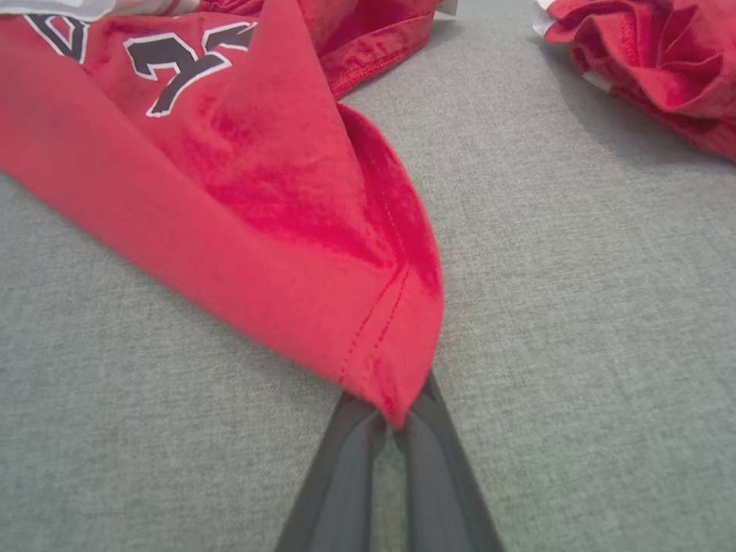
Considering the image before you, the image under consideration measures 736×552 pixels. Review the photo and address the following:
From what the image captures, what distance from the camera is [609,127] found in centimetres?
16.8

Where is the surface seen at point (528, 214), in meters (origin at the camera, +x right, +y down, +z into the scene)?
(0.058, -0.022, 0.138)

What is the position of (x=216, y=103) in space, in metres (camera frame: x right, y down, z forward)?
(-0.062, -0.070, 0.163)

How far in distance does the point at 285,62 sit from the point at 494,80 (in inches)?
4.42

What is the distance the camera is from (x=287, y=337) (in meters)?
0.098

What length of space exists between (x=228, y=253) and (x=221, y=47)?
5.26 inches

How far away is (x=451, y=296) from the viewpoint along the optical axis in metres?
0.118

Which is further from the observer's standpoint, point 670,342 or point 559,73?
point 559,73

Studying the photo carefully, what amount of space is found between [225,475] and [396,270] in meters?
0.072

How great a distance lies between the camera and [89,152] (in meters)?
0.142

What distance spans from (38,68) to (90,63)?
0.073ft

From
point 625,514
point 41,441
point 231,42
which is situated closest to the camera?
point 625,514

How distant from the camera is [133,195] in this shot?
130 millimetres

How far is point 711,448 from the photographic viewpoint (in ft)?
0.291

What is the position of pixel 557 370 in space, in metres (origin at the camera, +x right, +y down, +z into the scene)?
(0.053, 0.027, 0.103)

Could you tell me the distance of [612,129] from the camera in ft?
0.548

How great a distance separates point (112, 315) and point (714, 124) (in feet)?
0.756

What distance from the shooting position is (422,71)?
8.32 inches

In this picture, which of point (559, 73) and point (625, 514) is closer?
point (625, 514)

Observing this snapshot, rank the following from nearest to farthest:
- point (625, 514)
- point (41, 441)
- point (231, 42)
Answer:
point (625, 514) → point (41, 441) → point (231, 42)

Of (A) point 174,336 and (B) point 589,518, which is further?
(A) point 174,336

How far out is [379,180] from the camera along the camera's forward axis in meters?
0.135

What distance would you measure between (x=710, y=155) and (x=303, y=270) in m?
0.175
